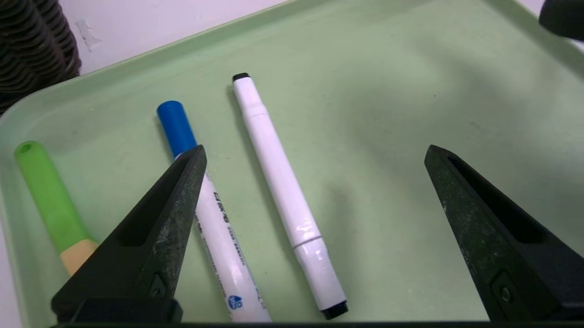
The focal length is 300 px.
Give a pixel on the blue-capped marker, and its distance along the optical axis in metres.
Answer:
(214, 214), 0.156 metres

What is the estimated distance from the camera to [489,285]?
81mm

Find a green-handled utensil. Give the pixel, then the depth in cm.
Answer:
(47, 198), 15.8 cm

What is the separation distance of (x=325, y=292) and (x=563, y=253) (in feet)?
0.317

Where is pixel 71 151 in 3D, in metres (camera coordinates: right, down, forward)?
(-0.138, -0.006, 0.184)

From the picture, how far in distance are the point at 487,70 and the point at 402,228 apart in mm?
146

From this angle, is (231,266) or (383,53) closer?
(231,266)

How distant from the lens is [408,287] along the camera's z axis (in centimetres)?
15.8

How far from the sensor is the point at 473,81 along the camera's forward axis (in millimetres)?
216

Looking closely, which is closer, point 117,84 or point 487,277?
point 487,277

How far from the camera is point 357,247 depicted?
0.166 meters

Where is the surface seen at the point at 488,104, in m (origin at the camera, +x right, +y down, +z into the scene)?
(0.142, -0.041, 0.208)

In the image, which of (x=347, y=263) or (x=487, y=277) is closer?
(x=487, y=277)

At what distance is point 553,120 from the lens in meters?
0.204

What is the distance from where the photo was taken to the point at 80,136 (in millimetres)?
189

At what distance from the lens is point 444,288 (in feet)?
0.520

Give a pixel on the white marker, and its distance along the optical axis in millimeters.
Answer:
(285,196), 161 millimeters

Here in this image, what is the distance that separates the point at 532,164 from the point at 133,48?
0.295 metres

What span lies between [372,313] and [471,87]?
0.173 meters

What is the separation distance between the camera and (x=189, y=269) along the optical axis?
0.158 meters
